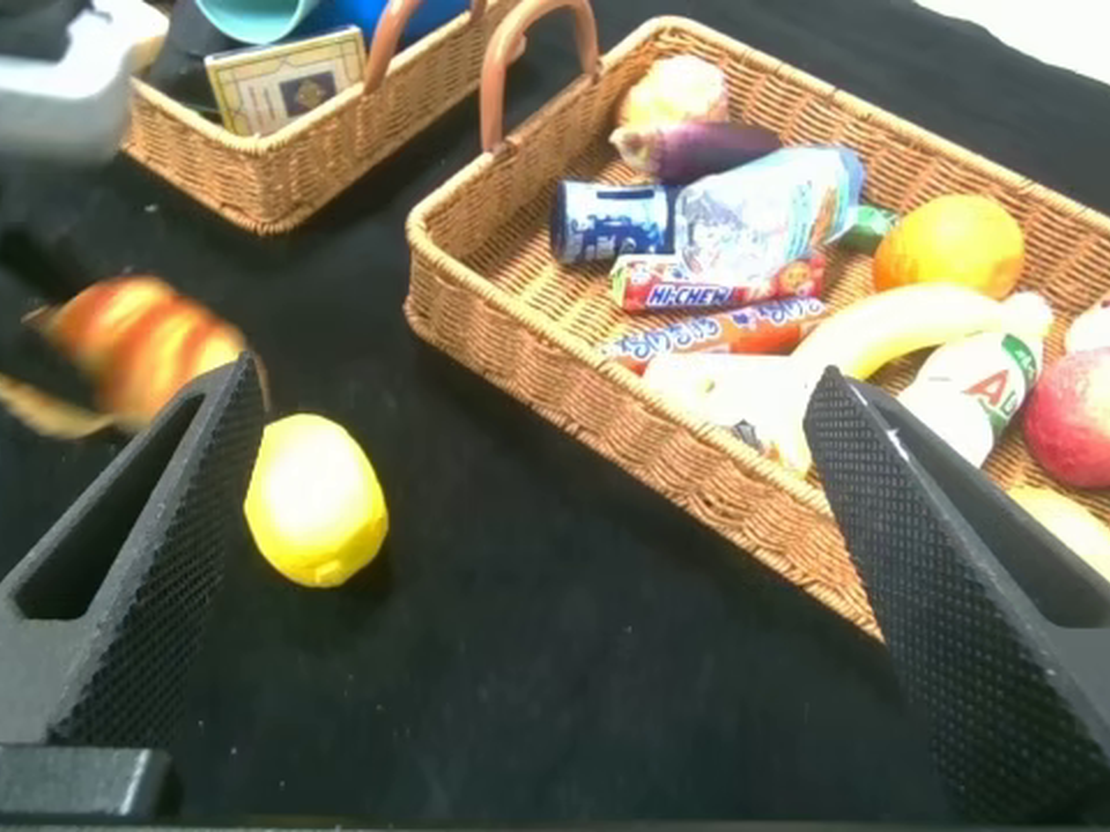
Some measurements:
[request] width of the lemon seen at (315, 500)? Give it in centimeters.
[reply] 5.7 cm
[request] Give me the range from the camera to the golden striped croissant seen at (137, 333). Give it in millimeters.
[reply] 298 mm
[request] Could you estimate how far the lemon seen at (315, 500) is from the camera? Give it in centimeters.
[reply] 32.1 cm
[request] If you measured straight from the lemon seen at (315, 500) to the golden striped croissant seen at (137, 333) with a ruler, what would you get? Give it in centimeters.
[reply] 9.8 cm
